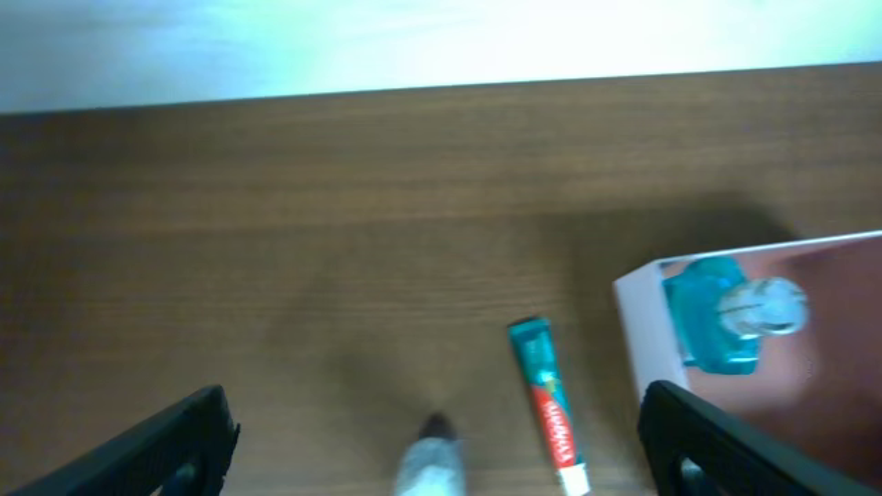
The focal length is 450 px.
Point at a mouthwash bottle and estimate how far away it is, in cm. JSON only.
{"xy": [731, 309], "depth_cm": 26.3}
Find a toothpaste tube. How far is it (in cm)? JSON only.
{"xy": [528, 331], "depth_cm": 40.9}
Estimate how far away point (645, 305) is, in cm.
35.8
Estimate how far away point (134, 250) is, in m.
0.46
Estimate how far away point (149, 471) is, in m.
0.07
